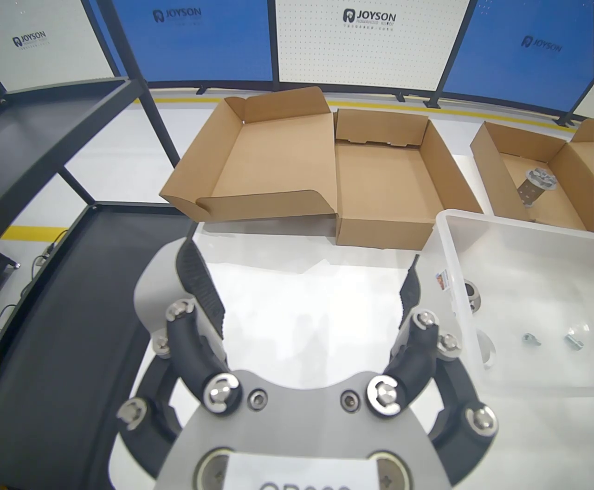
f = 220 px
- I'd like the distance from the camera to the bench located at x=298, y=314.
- Roughly 11.4 inches
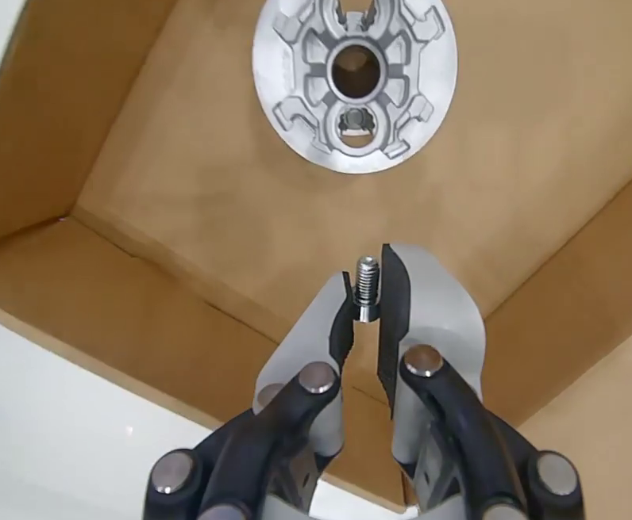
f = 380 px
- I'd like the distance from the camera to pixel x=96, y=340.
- Roughly 6.3 inches
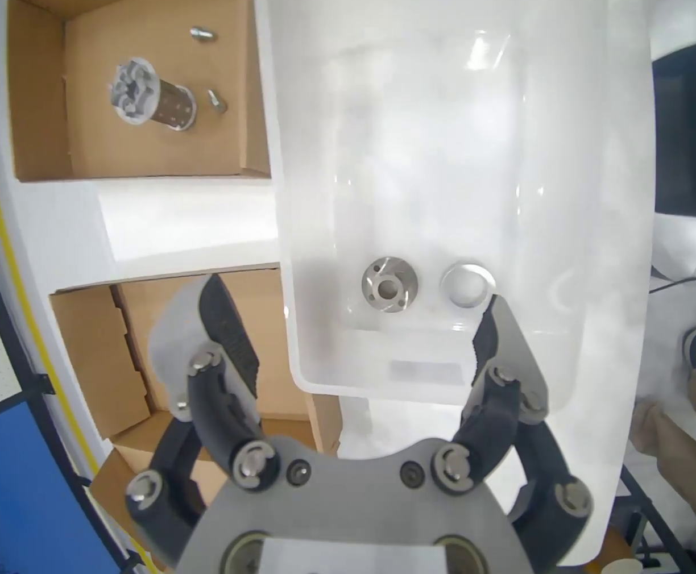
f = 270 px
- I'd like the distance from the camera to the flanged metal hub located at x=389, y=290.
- Roughly 10.3 inches
